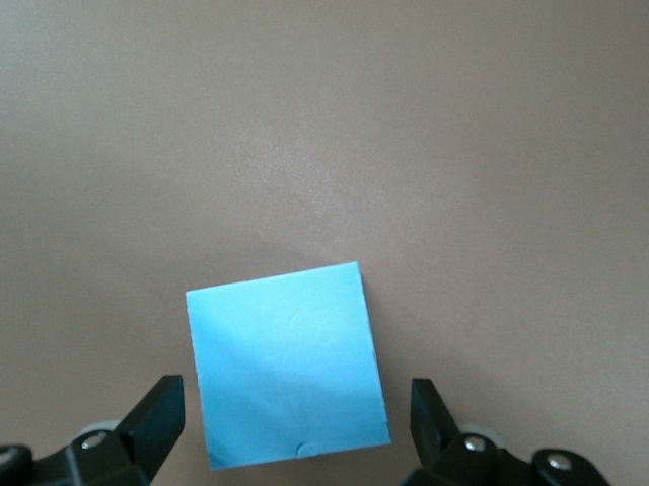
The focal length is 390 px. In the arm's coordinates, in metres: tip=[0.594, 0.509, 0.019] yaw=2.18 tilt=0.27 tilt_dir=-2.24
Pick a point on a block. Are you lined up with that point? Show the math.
Block: at (286, 362)
Spot straight below the gripper: (301, 387)
Gap right in the image ≈ 0.000 m
Gap up in the image ≈ 0.016 m
Image right, in the arm's axes = (cos(yaw), sin(yaw)) = (cos(2.18), sin(2.18)) = (-0.572, 0.820)
Image up, in the arm's axes = (-sin(yaw), cos(yaw)) = (-0.820, -0.572)
Move = gap right · image right + gap up · image up = 0.000 · (-0.572, 0.820) + 0.016 · (-0.820, -0.572) = (-0.013, -0.009) m
Goal = tip + move = (0.594, 0.509) + (-0.013, -0.009) = (0.581, 0.500) m
Distance to move = √((-0.013)² + (-0.009)²) = 0.016 m
Lined up (within 0.02 m)? 0.016 < 0.02, so yes
